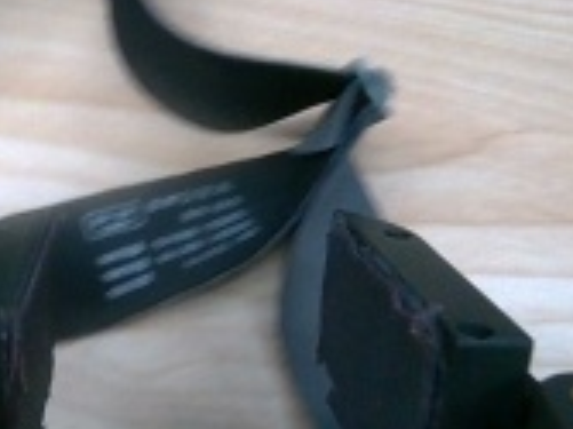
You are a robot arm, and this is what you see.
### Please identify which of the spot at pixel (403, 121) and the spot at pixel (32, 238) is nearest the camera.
The spot at pixel (32, 238) is in front.

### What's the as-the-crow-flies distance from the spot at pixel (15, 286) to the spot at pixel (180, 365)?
58 mm

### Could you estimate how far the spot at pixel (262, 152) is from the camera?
I'd say 161 mm.

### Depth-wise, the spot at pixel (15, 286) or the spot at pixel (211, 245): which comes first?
The spot at pixel (15, 286), it seems.

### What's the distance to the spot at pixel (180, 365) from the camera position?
I'd estimate 132 mm.

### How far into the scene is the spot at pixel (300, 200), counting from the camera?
142 mm from the camera.

